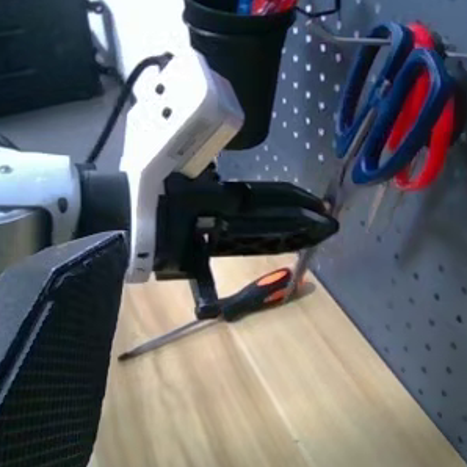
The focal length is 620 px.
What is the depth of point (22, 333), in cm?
6.8
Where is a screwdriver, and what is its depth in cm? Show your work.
Pixel: (264, 293)
Edges: (136, 356), (290, 279)
Size in pixels = √((290 − 136)² + (356 − 279)²) = 172 px
Actual size ≈ 15.2 cm
Distance from the camera = focal length × actual size / size in pixels = 620 × 15.2 / 172 = 54.8 cm
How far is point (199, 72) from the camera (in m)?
0.282
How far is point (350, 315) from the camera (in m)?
0.564
